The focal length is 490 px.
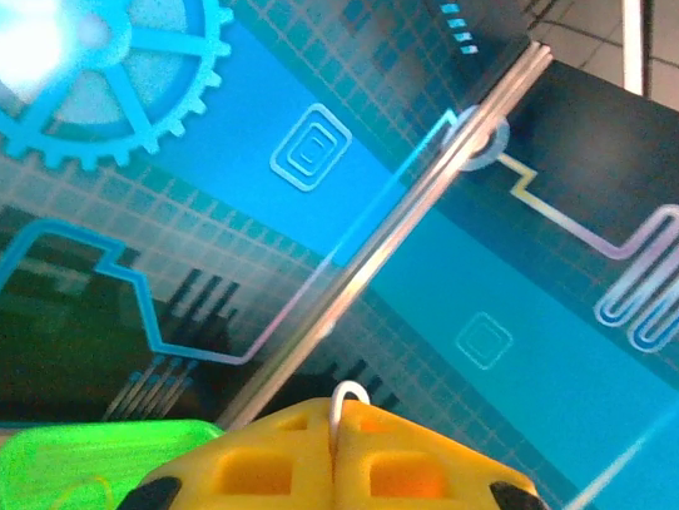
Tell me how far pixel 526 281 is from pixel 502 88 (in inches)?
13.77

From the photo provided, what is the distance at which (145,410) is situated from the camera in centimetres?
82.7

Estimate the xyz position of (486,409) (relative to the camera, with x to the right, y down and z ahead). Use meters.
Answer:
(0.232, 0.243, 0.775)

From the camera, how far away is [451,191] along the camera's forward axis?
0.900 m

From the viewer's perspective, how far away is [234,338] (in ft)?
2.829

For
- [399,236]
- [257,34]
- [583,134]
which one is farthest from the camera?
[399,236]

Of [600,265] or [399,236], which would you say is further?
[399,236]

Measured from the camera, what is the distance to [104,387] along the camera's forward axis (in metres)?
0.732

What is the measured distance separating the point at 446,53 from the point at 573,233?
0.346 m

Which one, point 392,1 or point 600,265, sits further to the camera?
point 600,265

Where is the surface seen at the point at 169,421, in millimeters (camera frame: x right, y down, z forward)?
(-245, 241, 699)

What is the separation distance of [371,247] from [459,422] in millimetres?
340

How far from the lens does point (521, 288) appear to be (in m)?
0.794

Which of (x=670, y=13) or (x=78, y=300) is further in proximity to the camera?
(x=670, y=13)

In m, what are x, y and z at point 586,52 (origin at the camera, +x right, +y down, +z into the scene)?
(1.750, -1.436, 3.446)

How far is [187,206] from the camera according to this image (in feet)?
2.072

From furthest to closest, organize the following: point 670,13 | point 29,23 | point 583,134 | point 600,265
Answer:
point 670,13
point 583,134
point 600,265
point 29,23

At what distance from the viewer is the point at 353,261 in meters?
0.930

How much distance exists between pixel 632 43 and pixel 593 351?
2368 millimetres

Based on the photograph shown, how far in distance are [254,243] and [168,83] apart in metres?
0.291

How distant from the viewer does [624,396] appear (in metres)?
0.687

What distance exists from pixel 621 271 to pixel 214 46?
642 millimetres

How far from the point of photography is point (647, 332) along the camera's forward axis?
0.692m
